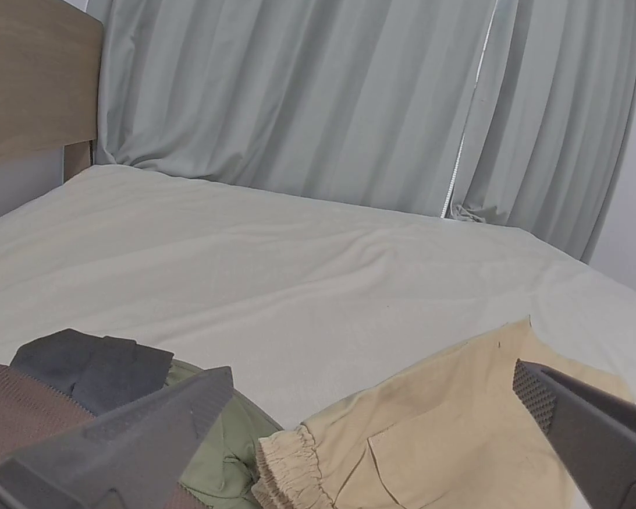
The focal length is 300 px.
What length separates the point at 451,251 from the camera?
83.3 centimetres

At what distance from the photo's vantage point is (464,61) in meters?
0.997

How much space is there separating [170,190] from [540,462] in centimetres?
96.1

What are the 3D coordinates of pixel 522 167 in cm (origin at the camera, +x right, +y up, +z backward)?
(102.9, 42.8, -126.4)

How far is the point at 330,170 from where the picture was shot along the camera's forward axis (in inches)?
44.58

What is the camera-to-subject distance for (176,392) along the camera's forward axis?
0.077 meters

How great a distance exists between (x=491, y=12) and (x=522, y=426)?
58.39 inches

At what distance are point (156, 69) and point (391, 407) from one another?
1.119 meters

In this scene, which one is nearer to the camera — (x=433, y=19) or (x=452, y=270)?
(x=452, y=270)

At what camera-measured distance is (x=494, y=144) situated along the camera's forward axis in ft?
3.884

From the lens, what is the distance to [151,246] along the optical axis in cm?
51.6

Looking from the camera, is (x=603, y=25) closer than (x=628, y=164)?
Yes

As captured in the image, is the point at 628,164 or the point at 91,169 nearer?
the point at 91,169

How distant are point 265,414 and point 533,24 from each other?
5.455 feet

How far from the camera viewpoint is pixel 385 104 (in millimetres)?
1043

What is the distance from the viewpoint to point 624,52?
1001mm

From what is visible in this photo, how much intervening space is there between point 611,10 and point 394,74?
1.600m

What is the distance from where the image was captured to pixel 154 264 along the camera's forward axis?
0.466 metres

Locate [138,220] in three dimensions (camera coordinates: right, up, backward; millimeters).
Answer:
(-382, 63, -599)

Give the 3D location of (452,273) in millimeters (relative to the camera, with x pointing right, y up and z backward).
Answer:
(323, -50, -683)

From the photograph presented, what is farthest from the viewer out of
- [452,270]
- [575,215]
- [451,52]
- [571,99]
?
[575,215]

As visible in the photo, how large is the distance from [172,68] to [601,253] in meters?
2.536

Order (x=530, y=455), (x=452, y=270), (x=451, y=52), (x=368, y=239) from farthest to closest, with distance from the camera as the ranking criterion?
1. (x=451, y=52)
2. (x=368, y=239)
3. (x=452, y=270)
4. (x=530, y=455)
